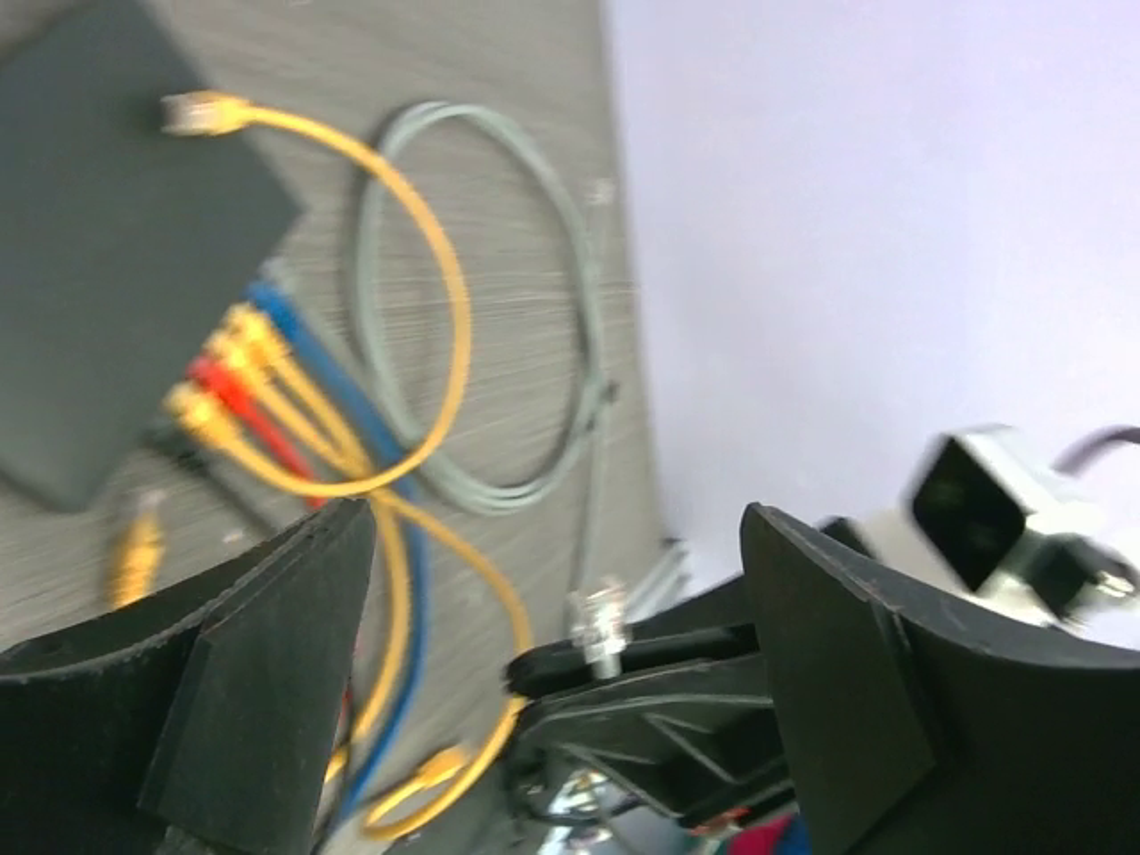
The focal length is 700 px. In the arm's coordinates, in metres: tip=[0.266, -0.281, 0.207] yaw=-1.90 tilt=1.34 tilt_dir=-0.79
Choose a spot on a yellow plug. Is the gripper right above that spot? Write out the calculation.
Yellow plug: pixel (139, 551)
Going straight down, the gripper lands at: (57, 533)
Error right in the picture: about 0.021 m
Error up in the picture: about -0.006 m
Picture right, in the arm's axes = (cos(yaw), sin(yaw)) = (cos(-1.90), sin(-1.90)) = (-0.323, -0.946)
Picture up, in the arm's axes = (-sin(yaw), cos(yaw)) = (0.946, -0.323)
Move = error right * picture right + error up * picture up = 0.021 * (-0.323, -0.946) + (-0.006) * (0.946, -0.323) = (-0.012, -0.018) m
Target = tip + move = (0.266, -0.281) + (-0.012, -0.018) = (0.254, -0.299) m
Distance to move = sqrt((-0.012)^2 + (-0.018)^2) = 0.022 m
Lined up (within 0.02 m)? 0.022 >= 0.02, so no
